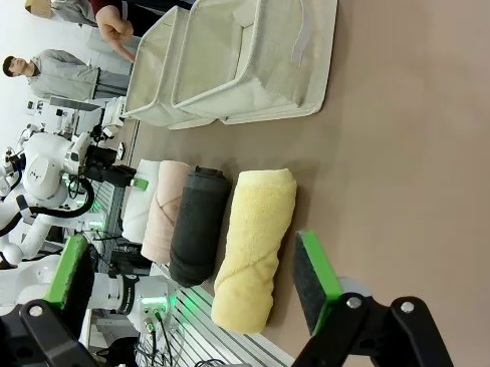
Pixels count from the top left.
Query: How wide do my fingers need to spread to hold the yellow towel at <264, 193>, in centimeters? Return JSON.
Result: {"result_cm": 6.5}
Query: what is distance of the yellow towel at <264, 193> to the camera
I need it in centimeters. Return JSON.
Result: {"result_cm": 44.6}
